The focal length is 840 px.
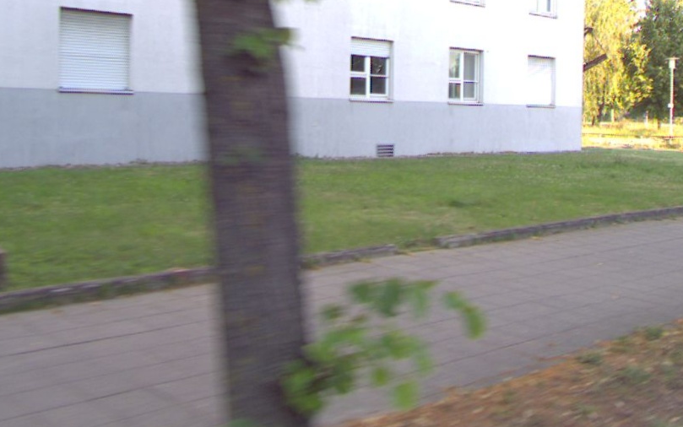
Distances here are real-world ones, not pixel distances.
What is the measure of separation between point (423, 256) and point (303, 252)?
1.24 m

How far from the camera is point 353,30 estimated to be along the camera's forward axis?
19908 millimetres

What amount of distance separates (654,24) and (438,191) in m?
52.5

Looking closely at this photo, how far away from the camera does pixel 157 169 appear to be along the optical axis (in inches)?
558

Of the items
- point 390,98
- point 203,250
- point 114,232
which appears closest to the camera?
point 203,250

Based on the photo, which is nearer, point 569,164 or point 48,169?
point 48,169

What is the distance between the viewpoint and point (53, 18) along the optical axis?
1467cm

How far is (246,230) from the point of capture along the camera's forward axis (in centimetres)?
862

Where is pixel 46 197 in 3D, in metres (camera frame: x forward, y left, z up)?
(10.44, 3.74, 0.20)

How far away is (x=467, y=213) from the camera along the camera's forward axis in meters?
10.6

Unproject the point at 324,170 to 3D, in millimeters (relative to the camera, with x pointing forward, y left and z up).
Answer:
(15142, 321, 747)

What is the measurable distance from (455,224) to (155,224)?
3.29 meters

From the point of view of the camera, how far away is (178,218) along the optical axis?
9.33 metres

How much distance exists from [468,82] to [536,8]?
3.86m

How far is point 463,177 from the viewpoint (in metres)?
14.9

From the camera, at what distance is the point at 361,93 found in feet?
67.2

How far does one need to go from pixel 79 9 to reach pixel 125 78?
154cm

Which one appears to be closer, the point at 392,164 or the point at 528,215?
the point at 528,215

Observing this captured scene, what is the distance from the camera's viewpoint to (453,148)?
75.4 ft

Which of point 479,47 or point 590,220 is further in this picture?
point 479,47

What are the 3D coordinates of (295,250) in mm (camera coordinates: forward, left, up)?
(7690, 419, -317)

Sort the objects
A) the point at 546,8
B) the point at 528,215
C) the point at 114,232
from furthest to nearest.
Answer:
the point at 546,8, the point at 528,215, the point at 114,232

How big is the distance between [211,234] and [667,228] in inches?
223
